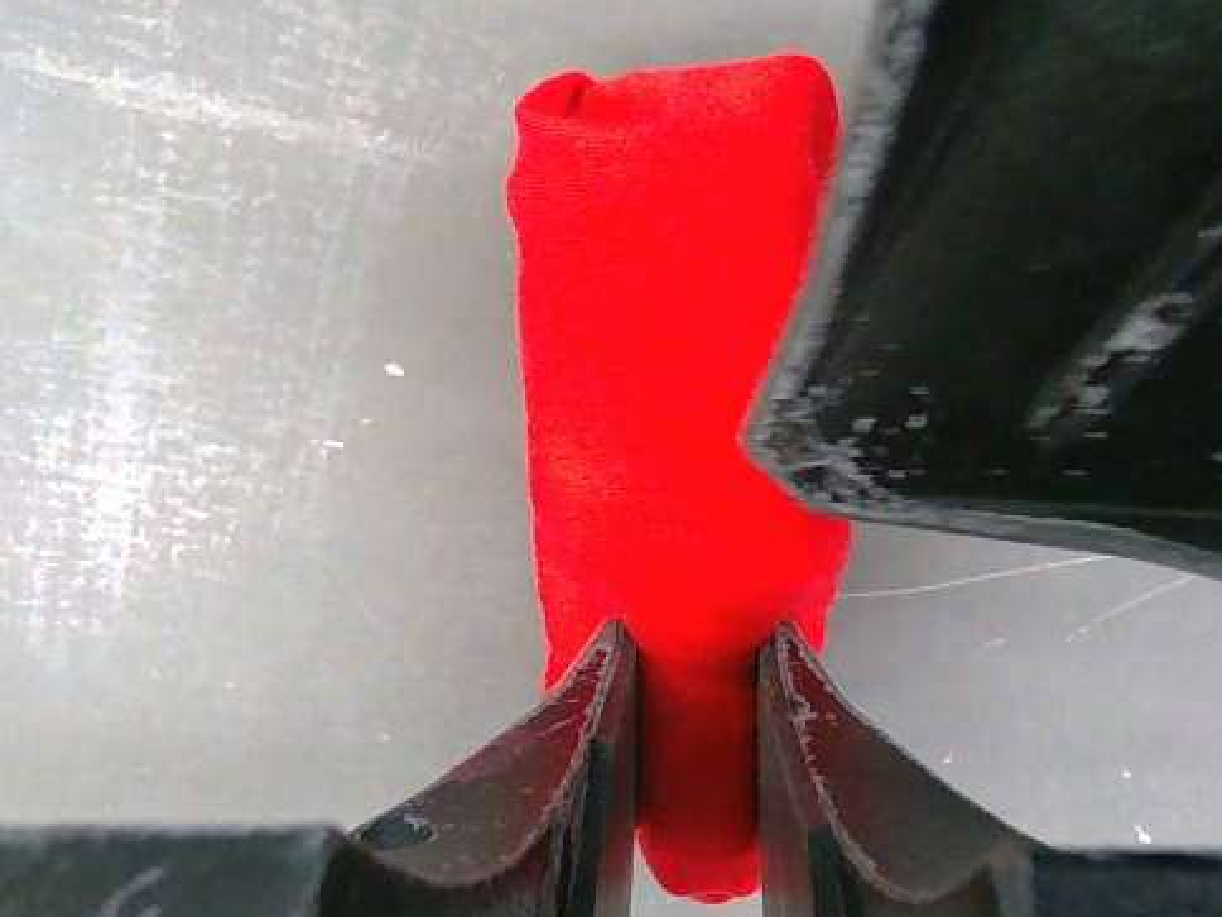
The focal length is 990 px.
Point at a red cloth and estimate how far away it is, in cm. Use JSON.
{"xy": [662, 185], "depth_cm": 11.6}
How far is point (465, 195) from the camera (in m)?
0.158
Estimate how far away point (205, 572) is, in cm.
16.4
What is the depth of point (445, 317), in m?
0.163
